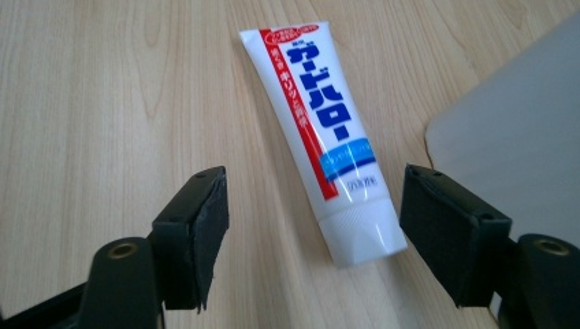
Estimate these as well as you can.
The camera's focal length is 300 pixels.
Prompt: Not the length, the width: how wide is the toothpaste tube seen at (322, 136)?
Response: Approx. 40 mm.

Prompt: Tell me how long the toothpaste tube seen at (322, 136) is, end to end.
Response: Approx. 145 mm.

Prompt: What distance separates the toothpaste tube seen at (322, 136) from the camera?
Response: Approx. 154 mm.

